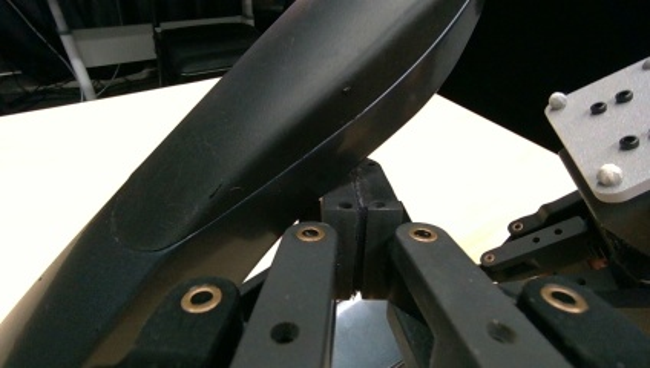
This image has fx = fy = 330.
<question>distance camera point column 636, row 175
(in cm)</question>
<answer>9 cm</answer>
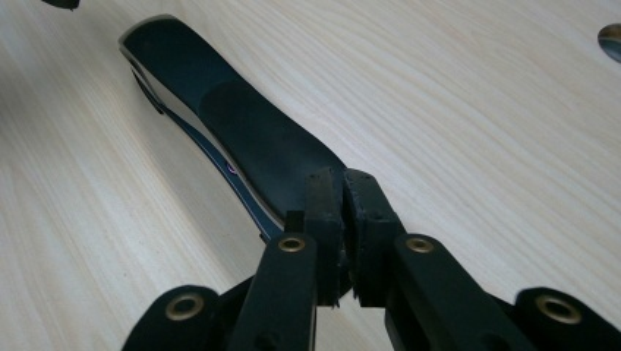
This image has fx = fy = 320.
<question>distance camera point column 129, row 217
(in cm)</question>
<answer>22 cm</answer>
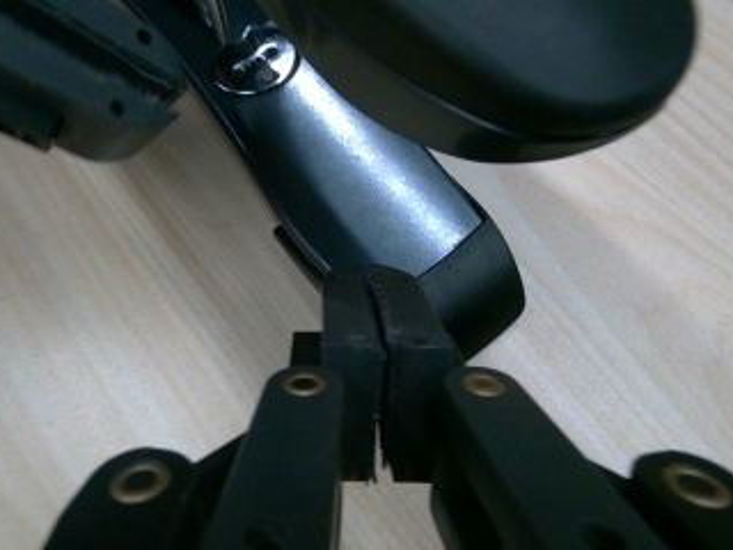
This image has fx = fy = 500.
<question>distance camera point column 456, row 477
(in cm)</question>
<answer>6 cm</answer>
